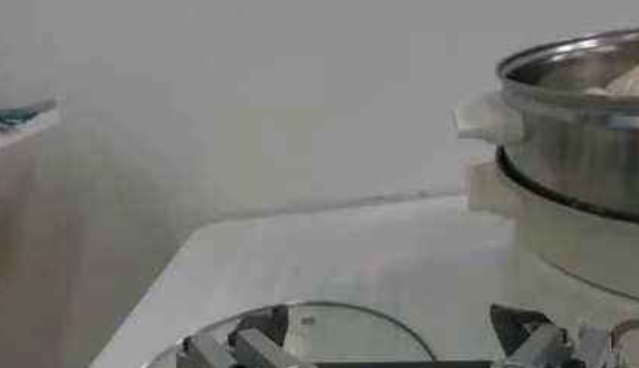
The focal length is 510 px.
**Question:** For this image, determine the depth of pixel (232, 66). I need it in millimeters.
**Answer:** 700 mm.

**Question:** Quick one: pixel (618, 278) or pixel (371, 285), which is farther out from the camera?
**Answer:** Pixel (371, 285).

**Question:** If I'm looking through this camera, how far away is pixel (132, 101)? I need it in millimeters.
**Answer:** 738 mm.

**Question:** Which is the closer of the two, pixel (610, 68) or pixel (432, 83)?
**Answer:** Pixel (610, 68).

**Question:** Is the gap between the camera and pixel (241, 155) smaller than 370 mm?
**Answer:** No.

